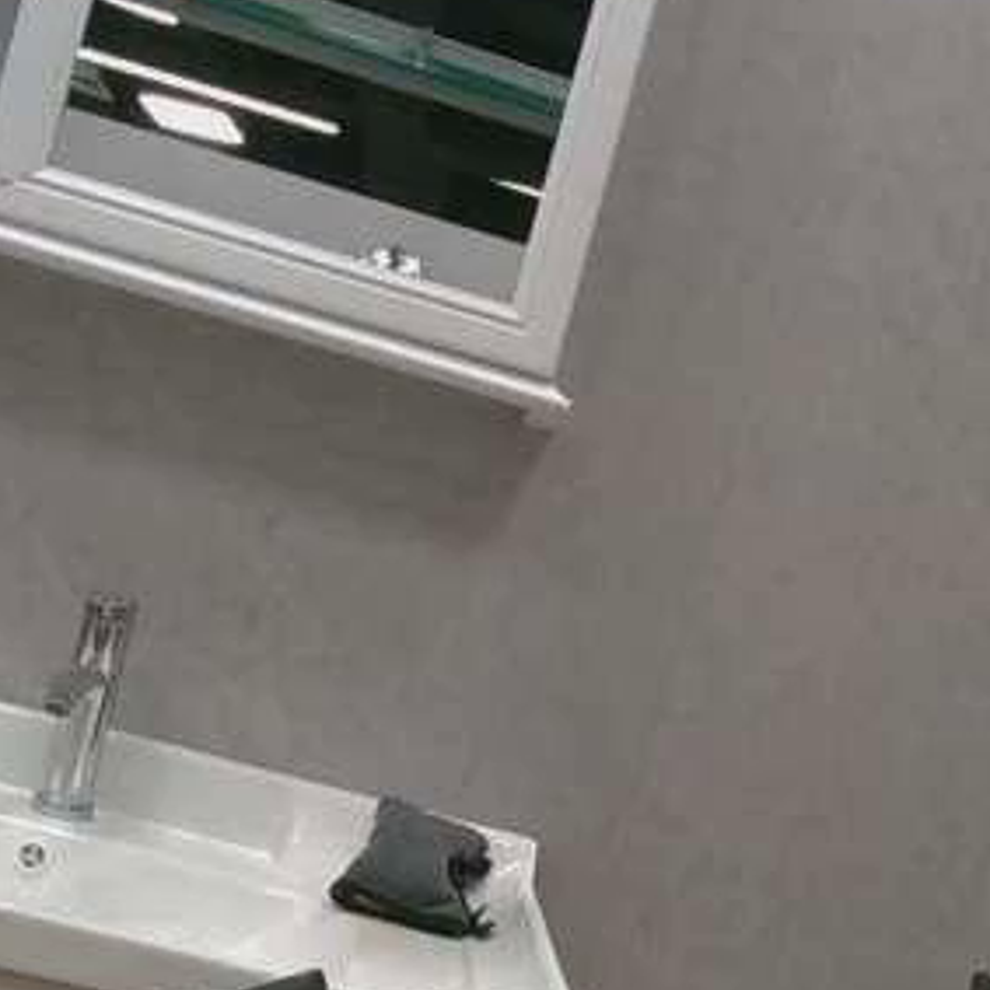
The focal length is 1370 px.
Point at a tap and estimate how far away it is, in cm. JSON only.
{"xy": [85, 690], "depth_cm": 105.9}
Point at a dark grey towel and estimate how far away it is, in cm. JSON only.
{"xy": [418, 865], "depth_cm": 110.6}
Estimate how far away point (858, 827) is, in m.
1.278
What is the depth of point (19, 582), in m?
1.181
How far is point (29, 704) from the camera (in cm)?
119.0
